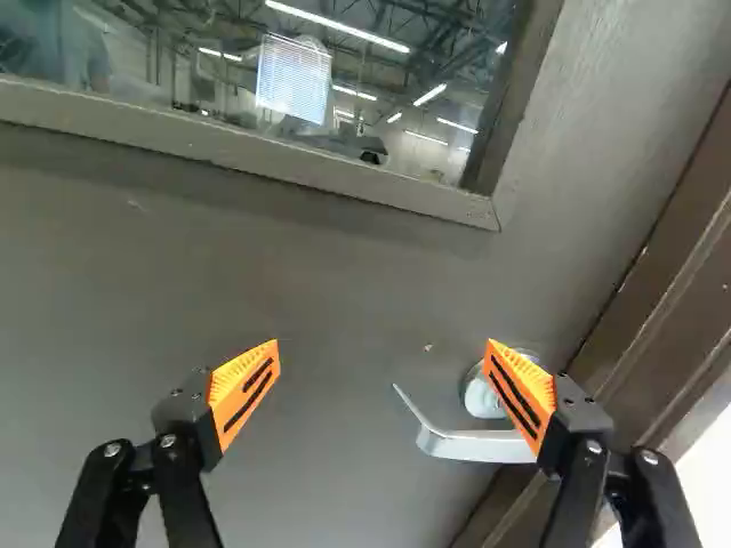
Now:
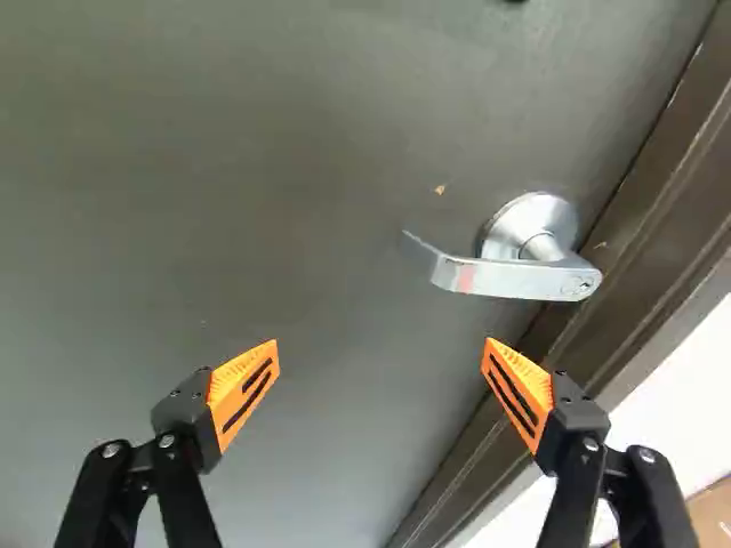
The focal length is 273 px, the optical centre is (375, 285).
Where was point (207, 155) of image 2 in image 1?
[230, 322]
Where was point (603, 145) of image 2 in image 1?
[568, 316]
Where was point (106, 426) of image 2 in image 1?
hidden
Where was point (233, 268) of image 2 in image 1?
hidden
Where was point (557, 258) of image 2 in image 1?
hidden
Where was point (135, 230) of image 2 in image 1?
[156, 373]
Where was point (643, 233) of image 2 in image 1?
[606, 394]
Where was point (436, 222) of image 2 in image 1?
[424, 369]
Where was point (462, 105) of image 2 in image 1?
[446, 290]
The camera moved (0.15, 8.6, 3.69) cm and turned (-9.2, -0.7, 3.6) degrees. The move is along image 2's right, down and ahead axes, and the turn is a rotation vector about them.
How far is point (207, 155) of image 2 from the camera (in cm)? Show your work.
In image 1: (230, 322)
Lens distortion: small
With the camera's turn undone = (230, 322) rotated by (9.2, 0.7, -3.6) degrees = (237, 287)
Parallax in y = 287 − 155 = 132 px
Pixels from centre = 287 − 285 = 2 px
Depth = (focal length × move down − pixels from centre × move ahead) ÷ parallax = (273 × 8.6 − 2 × 3.69) ÷ 132 = (2347.8 − 7.38) ÷ 132 = 2340.42 ÷ 132 = 17.7 cm
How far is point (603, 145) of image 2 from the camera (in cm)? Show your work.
In image 1: (568, 316)
Lens distortion: small
With the camera's turn undone = (568, 316) rotated by (9.2, 0.7, -3.6) degrees = (573, 260)
Parallax in y = 260 − 145 = 115 px
Pixels from centre = 260 − 285 = -25 px
Depth = (focal length × move down − pixels from centre × move ahead) ÷ parallax = (273 × 8.6 − (-25) × 3.69) ÷ 115 = (2347.8 − (-92.25)) ÷ 115 = 2440.05 ÷ 115 = 21.2 cm
